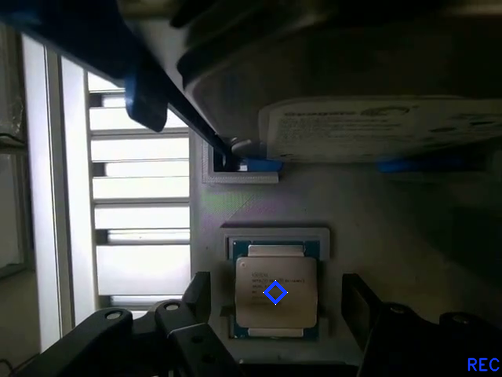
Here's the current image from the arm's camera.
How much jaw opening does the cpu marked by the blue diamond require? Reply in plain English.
About 4.2 centimeters, judging by the image.
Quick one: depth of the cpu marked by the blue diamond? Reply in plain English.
Its depth is about 15.8 centimeters.
